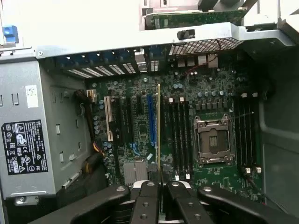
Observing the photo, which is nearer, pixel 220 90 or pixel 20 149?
pixel 20 149

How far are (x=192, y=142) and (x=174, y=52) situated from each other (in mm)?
172

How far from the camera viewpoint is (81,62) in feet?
0.814

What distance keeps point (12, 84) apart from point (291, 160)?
0.402 meters

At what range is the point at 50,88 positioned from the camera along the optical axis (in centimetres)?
23.7

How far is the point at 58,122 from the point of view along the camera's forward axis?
24.9 centimetres

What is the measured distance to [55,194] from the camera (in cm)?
22.4

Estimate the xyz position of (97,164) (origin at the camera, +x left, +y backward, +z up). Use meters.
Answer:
(0.095, -0.334, -0.091)

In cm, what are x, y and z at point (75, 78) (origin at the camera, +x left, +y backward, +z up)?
(12.6, -31.5, 6.1)

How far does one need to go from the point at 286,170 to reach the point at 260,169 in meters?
0.052

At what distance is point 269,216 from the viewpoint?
0.077m

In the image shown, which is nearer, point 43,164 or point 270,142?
point 43,164

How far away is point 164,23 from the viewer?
31.4cm

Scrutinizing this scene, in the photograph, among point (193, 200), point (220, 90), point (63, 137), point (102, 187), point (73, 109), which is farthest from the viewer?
point (220, 90)

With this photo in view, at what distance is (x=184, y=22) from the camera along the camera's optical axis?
307 mm

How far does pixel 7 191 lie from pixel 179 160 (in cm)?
27.0

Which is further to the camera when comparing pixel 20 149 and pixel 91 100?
pixel 91 100

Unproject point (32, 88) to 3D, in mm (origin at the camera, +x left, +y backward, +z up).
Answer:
(138, -216, 31)

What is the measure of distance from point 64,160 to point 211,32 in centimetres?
24.9

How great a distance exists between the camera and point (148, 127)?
14.23 inches

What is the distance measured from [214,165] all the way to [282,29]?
252 millimetres

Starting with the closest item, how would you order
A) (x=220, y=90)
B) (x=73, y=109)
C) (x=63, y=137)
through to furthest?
(x=63, y=137) → (x=73, y=109) → (x=220, y=90)

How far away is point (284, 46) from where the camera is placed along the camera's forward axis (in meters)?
0.222
